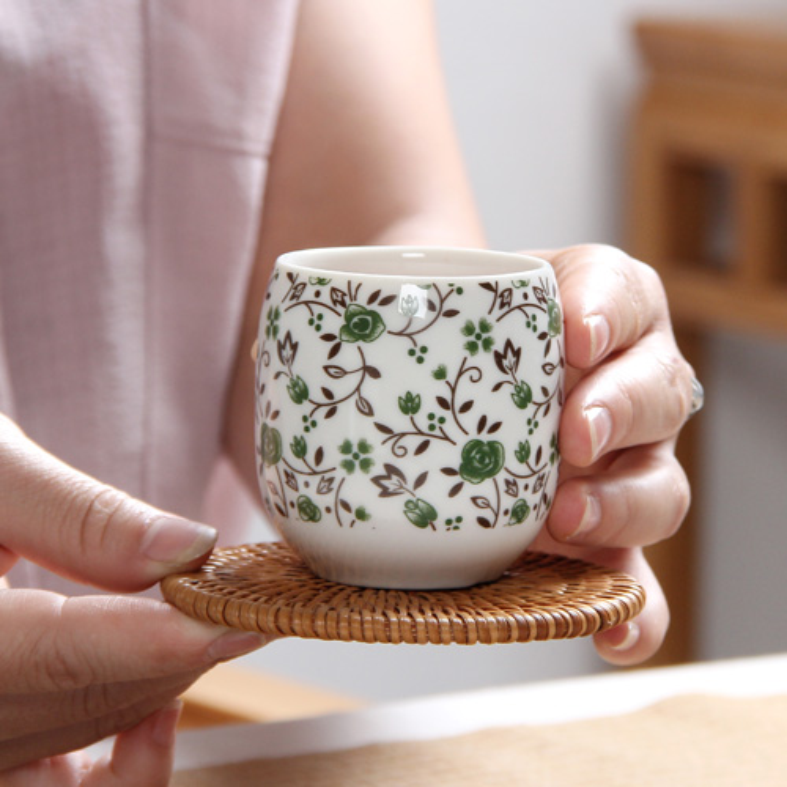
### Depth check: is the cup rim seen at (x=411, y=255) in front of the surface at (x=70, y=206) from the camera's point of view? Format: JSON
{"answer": true}

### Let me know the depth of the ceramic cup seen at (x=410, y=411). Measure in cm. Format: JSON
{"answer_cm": 45.2}

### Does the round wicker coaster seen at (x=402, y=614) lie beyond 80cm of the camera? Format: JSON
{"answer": false}

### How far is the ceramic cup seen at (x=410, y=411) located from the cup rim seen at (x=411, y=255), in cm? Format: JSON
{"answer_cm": 6.0}

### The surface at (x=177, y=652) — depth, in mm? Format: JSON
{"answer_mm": 456}

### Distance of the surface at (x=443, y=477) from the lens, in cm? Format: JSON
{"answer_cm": 45.5}

